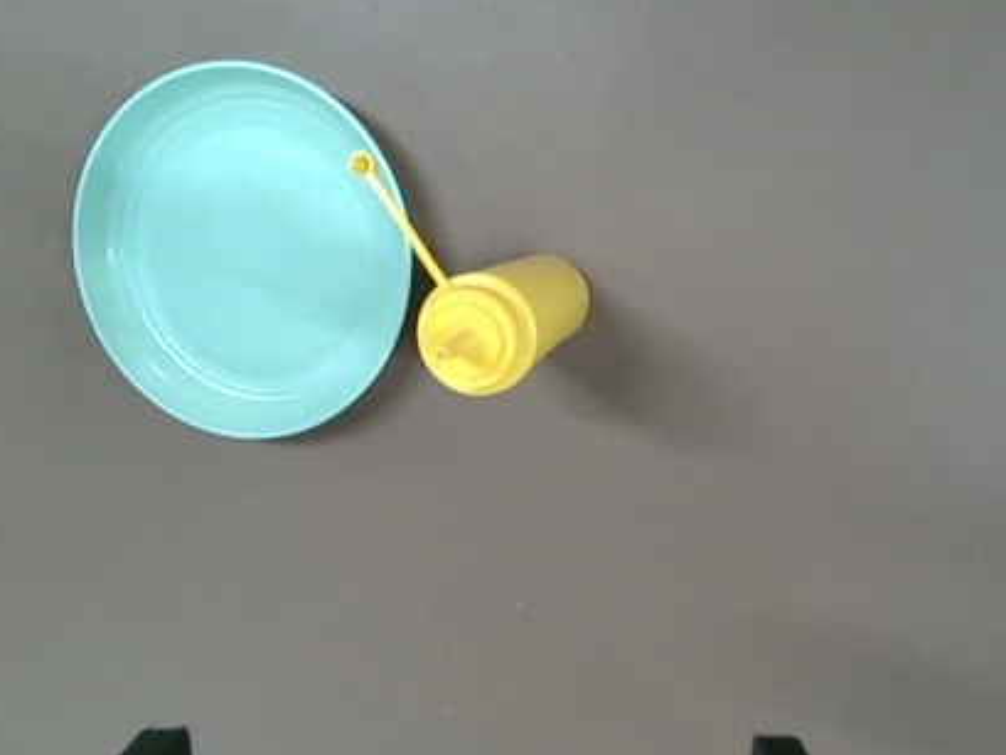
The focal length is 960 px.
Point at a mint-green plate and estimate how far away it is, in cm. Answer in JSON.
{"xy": [244, 269], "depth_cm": 52.7}
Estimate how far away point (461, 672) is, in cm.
55.7
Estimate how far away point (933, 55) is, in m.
0.438
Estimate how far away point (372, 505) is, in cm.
54.7
